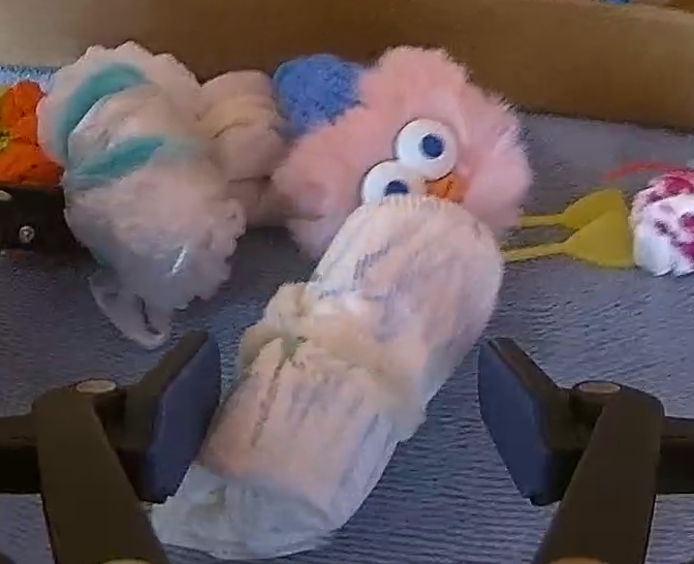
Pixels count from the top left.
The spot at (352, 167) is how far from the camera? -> Approx. 0.186 meters
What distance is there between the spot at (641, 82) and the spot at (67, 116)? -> Approx. 0.173 meters
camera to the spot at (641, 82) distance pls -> Approx. 0.228 meters
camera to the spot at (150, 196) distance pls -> Approx. 0.177 meters
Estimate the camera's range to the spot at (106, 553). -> Approx. 0.062 meters
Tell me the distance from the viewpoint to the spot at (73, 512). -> Approx. 0.069 meters
